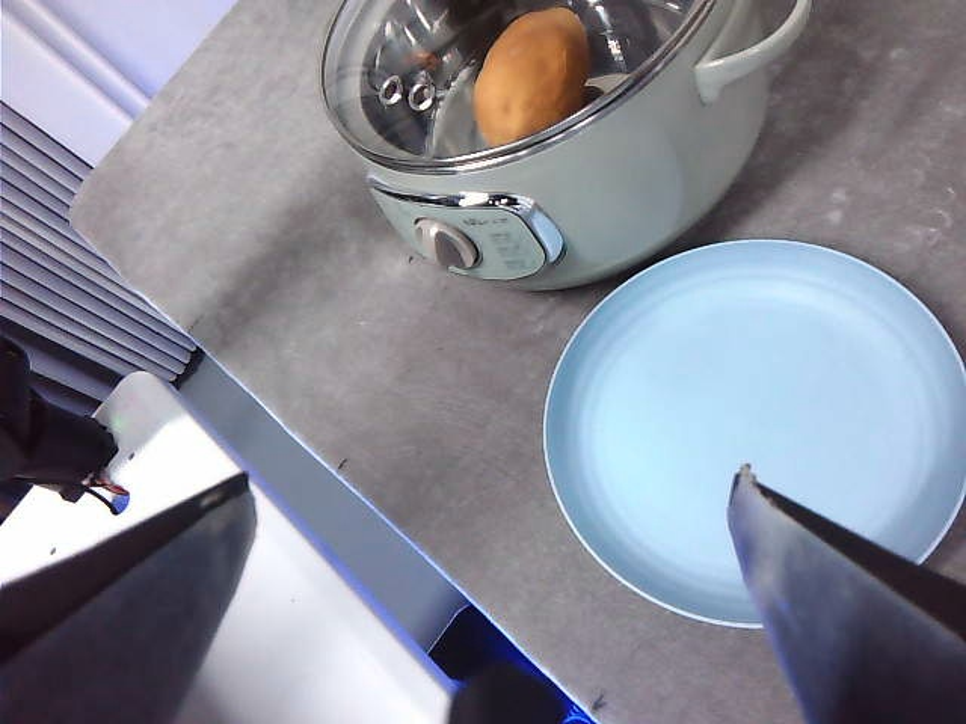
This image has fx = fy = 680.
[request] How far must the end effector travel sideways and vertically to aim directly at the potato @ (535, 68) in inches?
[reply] right: 0.9in / up: 3.4in
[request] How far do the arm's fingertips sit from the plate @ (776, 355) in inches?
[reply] 10.7in
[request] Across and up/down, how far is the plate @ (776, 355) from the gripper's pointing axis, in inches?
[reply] right: 5.9in / down: 2.2in
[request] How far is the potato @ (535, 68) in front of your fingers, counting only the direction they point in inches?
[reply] 12.0in
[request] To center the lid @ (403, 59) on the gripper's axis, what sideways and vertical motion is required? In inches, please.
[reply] left: 2.3in / up: 3.7in
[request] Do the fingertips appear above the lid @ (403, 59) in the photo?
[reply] no
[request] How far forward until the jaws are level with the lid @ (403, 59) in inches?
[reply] 14.5in
